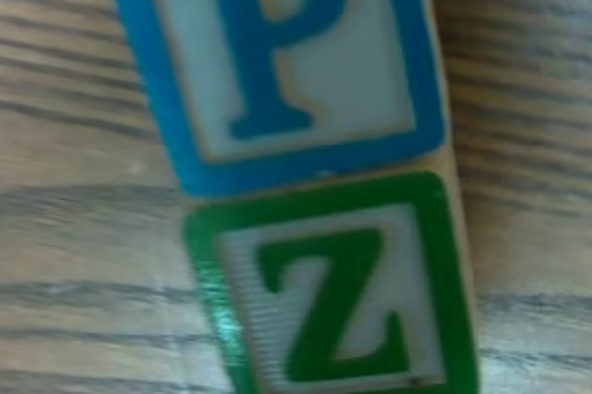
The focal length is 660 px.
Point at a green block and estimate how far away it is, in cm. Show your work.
Pixel: (327, 262)
Edges: (213, 326), (464, 284)
Size in the image = √((464 − 213)² + (326 − 284)²) = 254 px
Physical size ≈ 3.0 cm
Distance from the camera = focal length × physical size / size in the image = 660 × 3.0 / 254 = 7.8 cm
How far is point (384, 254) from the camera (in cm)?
7.3
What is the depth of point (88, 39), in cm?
9.8
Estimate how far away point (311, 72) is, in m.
0.066
